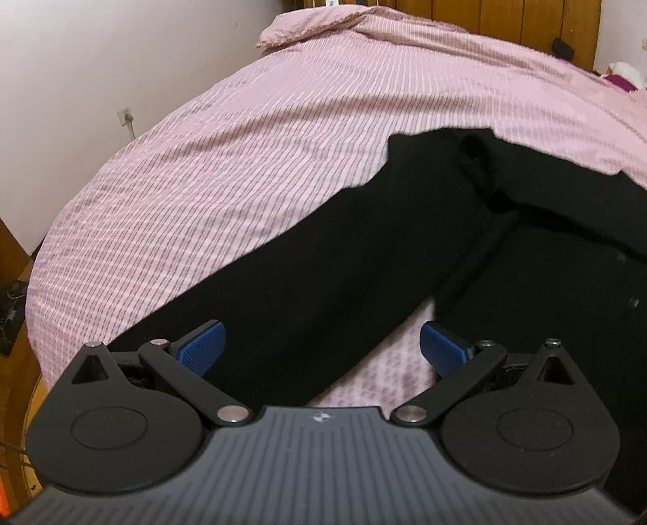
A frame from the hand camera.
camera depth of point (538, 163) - 30.7 centimeters.
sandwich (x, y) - Not in frame.
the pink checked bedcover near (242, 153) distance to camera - 35.6 centimeters.
